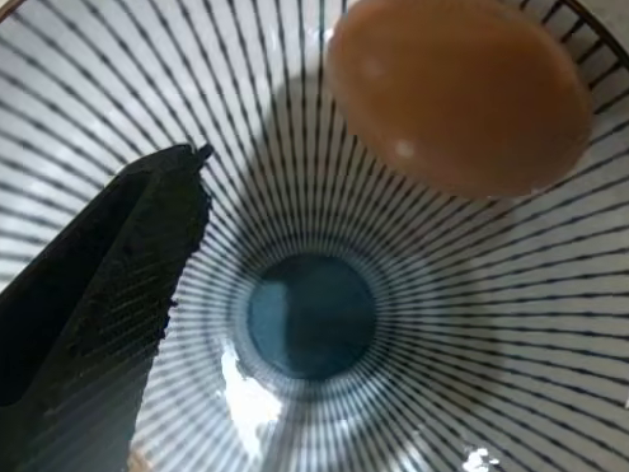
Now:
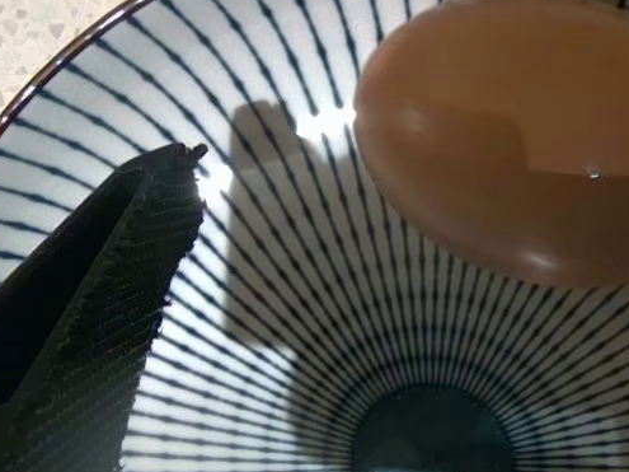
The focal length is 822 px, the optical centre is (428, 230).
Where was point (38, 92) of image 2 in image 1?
[8, 15]
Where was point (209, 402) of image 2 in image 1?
hidden
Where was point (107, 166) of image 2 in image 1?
[54, 82]
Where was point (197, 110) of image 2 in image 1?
[129, 41]
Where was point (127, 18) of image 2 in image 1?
out of view
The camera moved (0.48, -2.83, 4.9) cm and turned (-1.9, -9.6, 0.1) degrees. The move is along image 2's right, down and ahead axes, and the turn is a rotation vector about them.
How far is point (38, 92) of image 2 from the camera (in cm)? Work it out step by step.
Match in image 1: (8, 15)
Lens distortion: small
Corrected for the turn = (8, 15) rotated by (1.9, 9.6, -0.1) degrees = (166, 2)
Shift in x = 166 - 38 = 128 px
Pixels from centre = 166 - 428 = -262 px
Depth = (focal length * move right - pixels from centre * move ahead) / shift = (822 * 0.48 - (-262) * 4.9) / 128 = (394.56 - (-1283.8)) / 128 = 1678.36 / 128 = 13.1 cm
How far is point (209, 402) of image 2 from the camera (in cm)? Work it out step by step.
Match in image 1: hidden, so can't triangulate
Estimated depth: about 15.6 cm
